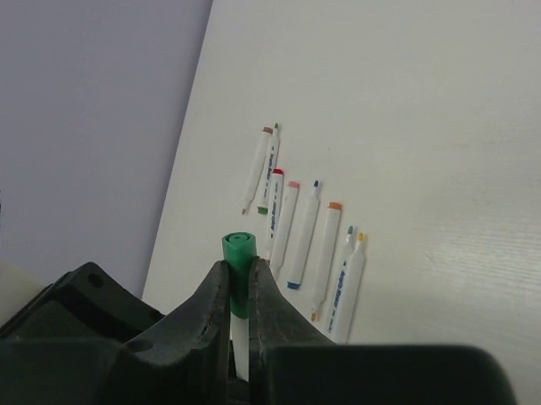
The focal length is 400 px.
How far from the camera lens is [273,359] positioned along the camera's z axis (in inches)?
1.33

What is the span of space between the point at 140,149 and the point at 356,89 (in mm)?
443

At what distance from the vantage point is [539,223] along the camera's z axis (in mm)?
248

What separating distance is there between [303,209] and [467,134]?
0.571ft

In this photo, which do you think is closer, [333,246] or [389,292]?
[389,292]

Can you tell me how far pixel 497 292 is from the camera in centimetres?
25.6

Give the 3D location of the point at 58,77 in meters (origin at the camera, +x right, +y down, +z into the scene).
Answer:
(-0.337, -0.198, 0.631)

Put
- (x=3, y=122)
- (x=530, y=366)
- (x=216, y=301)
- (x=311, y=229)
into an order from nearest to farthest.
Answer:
1. (x=216, y=301)
2. (x=530, y=366)
3. (x=311, y=229)
4. (x=3, y=122)

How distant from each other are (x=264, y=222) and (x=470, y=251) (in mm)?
241

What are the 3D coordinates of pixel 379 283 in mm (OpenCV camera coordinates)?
(88, 66, 327)

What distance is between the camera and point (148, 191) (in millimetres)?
726

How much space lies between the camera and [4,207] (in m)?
0.59

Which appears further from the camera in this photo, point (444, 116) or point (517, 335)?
point (444, 116)

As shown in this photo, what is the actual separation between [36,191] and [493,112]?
62.1cm

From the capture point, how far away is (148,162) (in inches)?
28.50

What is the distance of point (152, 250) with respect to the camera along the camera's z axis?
735 mm

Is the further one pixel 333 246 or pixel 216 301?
pixel 333 246

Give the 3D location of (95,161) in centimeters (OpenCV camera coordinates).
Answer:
(-29.5, -7.0, 66.9)

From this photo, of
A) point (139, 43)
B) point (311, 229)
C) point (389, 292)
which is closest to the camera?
point (389, 292)

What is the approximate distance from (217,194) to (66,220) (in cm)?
27.1

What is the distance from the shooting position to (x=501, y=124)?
11.10 inches

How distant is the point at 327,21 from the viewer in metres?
0.47

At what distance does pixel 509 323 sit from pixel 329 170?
0.692 feet
